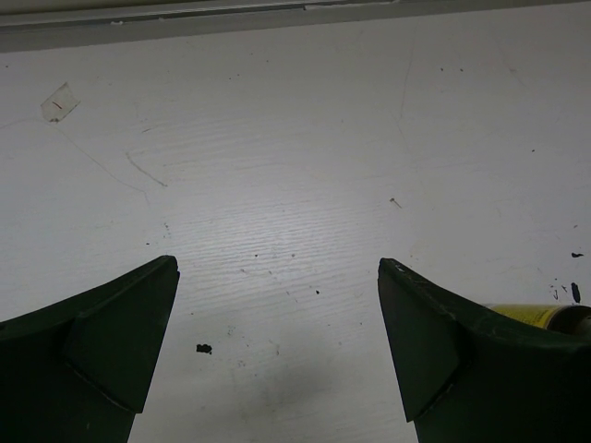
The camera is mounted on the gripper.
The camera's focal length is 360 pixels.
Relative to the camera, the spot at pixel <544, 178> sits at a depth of 11.8 inches.
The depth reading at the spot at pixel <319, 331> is 9.9 inches.
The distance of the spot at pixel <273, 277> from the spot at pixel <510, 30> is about 12.5 inches.
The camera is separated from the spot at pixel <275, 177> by 10.9 inches.
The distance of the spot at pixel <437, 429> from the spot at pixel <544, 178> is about 11.3 inches.
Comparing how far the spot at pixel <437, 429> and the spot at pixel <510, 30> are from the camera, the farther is the spot at pixel <510, 30>.
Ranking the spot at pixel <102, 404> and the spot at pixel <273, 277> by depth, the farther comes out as the spot at pixel <273, 277>.
